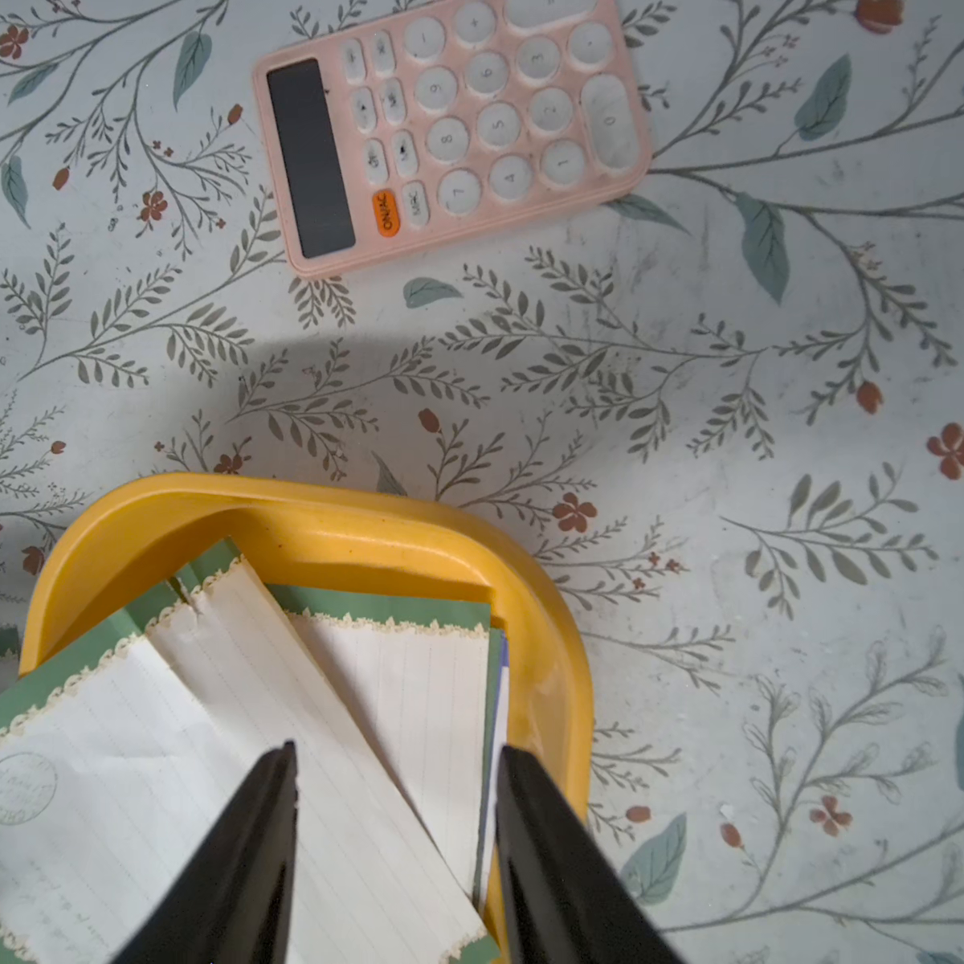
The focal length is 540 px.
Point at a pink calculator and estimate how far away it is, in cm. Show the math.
Position in the image: (451, 122)
Opposite edges: (272, 168), (632, 71)
Size in pixels = sqrt((632 - 272)^2 + (168 - 71)^2) = 373 px
Real size ≈ 13.9 cm
Depth = focal length * real size / size in pixels = 540 * 13.9 / 373 = 20.1 cm
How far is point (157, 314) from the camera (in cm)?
23.2
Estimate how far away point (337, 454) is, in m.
0.219
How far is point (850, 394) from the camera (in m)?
0.193
